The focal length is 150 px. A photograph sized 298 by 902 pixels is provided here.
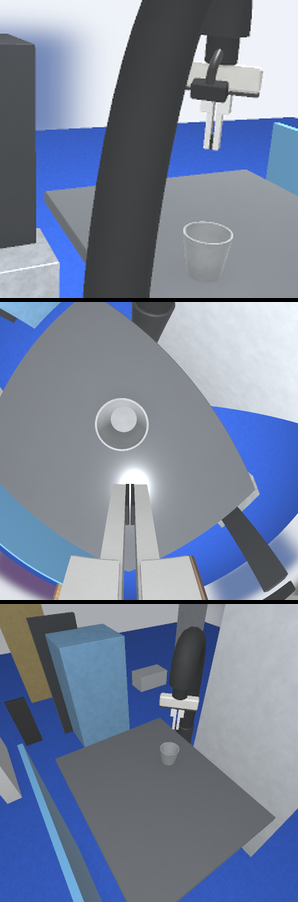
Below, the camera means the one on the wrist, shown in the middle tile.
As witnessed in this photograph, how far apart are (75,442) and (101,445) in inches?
2.34

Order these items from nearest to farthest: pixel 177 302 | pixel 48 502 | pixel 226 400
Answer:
pixel 48 502, pixel 177 302, pixel 226 400

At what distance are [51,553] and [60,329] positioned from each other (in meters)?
0.67

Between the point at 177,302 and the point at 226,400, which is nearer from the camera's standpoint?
the point at 177,302

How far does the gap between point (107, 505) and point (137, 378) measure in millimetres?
306

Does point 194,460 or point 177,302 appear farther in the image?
point 177,302

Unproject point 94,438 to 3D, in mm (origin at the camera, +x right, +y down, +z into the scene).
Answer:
(-114, -26, 298)

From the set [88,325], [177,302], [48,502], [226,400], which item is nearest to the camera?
[88,325]

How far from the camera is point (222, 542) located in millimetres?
1997

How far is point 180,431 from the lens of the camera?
31.5cm

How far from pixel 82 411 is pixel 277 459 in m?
2.35

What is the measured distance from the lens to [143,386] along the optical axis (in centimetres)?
27.6

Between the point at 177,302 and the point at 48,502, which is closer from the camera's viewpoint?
the point at 48,502

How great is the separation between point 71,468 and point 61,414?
0.409 ft

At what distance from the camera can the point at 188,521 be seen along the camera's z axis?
1.344 ft

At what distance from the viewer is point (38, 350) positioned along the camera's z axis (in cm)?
21.4

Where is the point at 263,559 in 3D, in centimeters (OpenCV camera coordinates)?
(96.6, 86.9, 75.8)

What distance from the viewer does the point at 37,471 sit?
0.31 meters

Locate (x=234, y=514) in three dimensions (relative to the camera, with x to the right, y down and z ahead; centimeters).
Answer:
(91.5, 65.7, 131.7)

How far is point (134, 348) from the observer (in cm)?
24.8

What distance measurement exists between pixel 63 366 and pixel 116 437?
0.19 metres

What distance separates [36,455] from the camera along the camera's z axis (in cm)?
29.2

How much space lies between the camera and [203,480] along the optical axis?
0.36 metres
